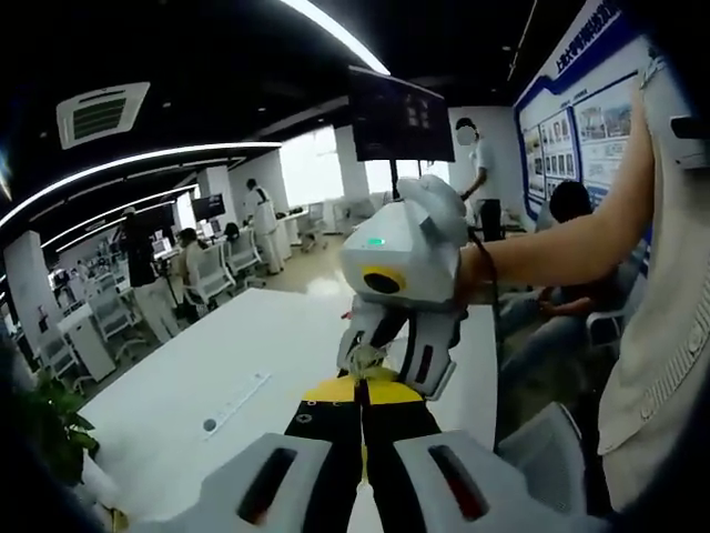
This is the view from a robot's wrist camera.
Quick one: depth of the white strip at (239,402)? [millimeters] around 477 millimeters
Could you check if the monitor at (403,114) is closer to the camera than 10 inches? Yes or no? no
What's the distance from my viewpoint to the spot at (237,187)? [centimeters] around 607.4 centimeters
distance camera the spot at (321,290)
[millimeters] around 2945 millimeters
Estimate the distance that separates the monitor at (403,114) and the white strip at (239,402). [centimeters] around 107.6 centimeters
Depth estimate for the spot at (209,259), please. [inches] around 85.0 inches
